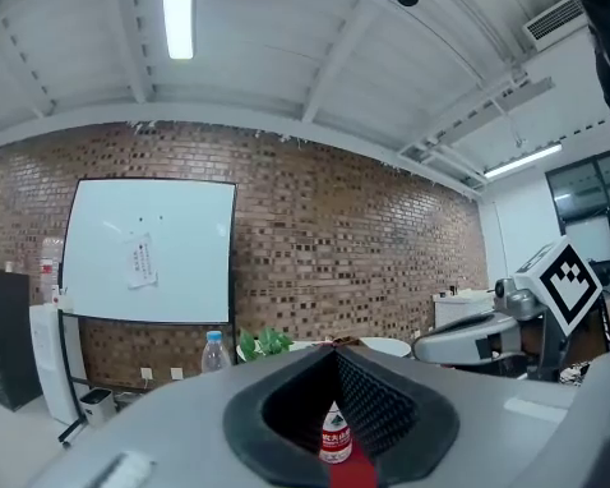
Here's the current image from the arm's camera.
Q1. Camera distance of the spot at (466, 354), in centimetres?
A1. 11.7 centimetres.

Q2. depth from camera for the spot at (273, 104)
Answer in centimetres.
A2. 189.4 centimetres.

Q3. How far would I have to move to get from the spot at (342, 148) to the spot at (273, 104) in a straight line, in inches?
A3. 36.2 inches.

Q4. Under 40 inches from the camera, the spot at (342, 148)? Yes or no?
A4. No.

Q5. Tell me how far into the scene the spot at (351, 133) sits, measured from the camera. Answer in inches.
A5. 89.5 inches.

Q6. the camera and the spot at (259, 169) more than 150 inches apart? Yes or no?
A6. No.

